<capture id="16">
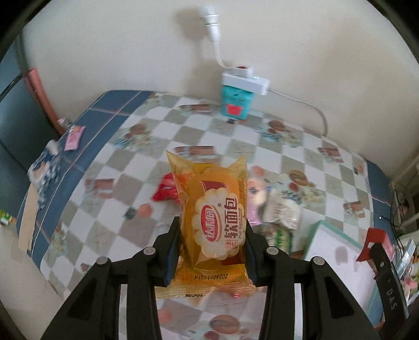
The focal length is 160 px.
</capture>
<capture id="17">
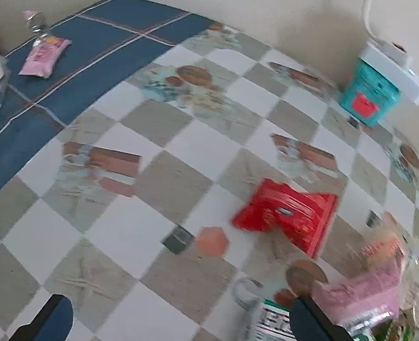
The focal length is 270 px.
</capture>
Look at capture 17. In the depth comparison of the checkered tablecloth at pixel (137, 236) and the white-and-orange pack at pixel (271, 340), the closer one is the white-and-orange pack.
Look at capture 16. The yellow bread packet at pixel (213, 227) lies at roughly 3.3 in from the camera.
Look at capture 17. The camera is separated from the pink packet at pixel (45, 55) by 12.5 in.
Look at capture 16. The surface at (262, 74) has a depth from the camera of 13.7 in.
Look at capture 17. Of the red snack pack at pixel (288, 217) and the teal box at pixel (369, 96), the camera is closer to the red snack pack.
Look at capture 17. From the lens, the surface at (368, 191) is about 12.3 in away.
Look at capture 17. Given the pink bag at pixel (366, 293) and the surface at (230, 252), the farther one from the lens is the surface at (230, 252).
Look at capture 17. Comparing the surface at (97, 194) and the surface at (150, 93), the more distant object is the surface at (150, 93).
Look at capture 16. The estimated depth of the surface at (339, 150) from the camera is 15.1 in.
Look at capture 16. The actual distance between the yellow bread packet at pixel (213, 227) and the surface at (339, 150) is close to 20.8 in.
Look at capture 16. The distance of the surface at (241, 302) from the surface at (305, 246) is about 6.4 in.
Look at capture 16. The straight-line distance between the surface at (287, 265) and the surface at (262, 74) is 17.6 in.
